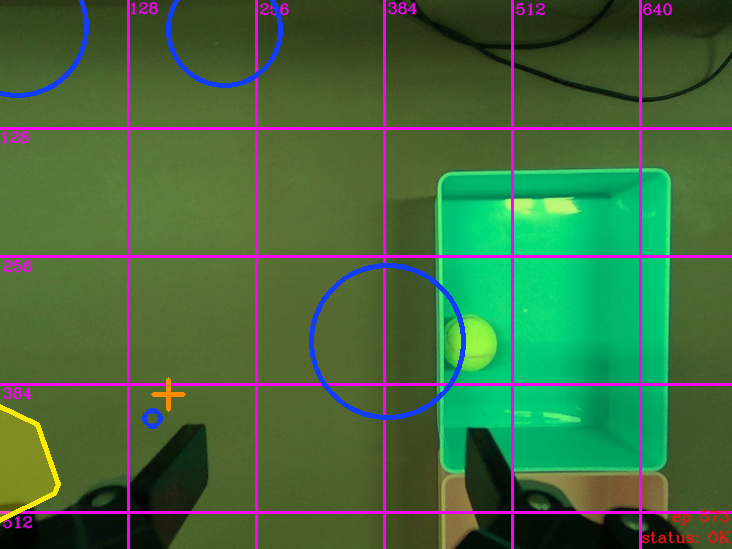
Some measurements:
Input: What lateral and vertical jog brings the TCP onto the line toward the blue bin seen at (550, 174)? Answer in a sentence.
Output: Correction is 20.0 centimetres to the right and 13.0 centimetres up.
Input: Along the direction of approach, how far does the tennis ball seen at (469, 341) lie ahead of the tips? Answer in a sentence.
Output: I'd say 33.1 centimetres.
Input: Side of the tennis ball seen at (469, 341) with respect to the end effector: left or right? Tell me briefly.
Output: Confirmed: right.
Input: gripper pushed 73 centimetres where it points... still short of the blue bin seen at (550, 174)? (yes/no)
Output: No.
